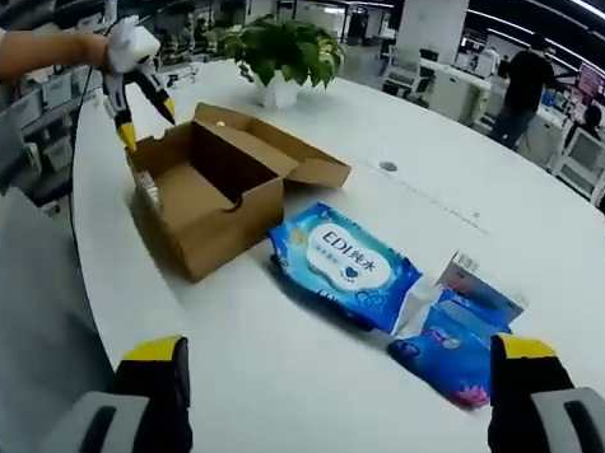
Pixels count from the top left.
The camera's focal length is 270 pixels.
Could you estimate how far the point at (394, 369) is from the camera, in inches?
Approximately 9.6 in.

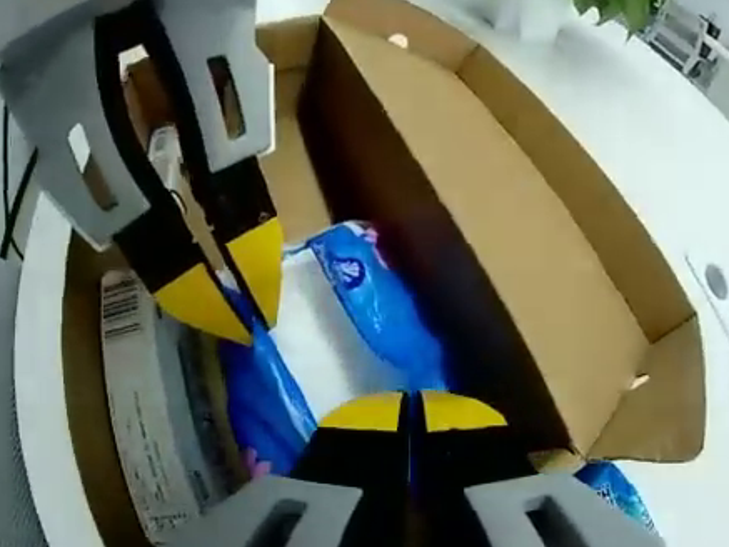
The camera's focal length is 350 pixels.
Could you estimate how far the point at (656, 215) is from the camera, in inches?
Approximately 9.6 in.

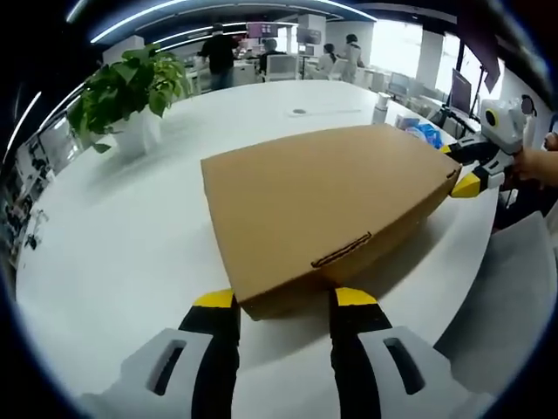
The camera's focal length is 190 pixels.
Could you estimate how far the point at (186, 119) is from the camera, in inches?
Approximately 20.5 in.

